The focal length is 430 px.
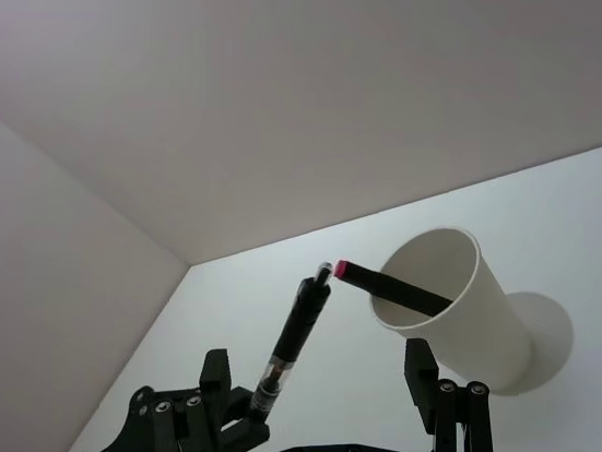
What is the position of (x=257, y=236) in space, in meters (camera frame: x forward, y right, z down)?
(0.797, -0.080, 0.019)

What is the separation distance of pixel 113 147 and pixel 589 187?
69.5cm

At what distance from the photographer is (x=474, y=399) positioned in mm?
138

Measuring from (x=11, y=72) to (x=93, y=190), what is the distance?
0.913ft

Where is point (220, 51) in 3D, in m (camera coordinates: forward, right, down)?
(0.502, -0.094, -0.203)

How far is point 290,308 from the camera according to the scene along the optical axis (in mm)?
612

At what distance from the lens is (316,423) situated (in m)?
0.44

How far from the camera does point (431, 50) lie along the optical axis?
0.41 metres

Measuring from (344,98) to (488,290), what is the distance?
28.9 centimetres

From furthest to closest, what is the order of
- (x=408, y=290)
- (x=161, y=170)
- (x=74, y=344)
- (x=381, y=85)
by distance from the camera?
(x=74, y=344) → (x=161, y=170) → (x=381, y=85) → (x=408, y=290)

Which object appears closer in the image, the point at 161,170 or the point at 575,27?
the point at 575,27

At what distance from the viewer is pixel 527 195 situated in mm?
441

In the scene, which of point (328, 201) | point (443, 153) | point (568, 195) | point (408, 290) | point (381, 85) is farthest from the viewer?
point (328, 201)

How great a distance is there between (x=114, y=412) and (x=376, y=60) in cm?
74.8

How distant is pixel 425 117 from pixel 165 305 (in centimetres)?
71.5

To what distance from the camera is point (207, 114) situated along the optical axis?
592 mm

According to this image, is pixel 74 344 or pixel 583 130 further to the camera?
pixel 74 344

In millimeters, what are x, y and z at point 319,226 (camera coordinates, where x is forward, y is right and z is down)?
(697, 30, 1)

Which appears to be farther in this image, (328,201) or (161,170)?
(161,170)

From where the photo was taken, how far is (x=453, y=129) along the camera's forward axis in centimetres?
46.4

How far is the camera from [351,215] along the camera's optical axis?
64.7cm

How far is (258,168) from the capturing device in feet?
2.11

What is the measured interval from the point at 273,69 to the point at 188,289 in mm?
566
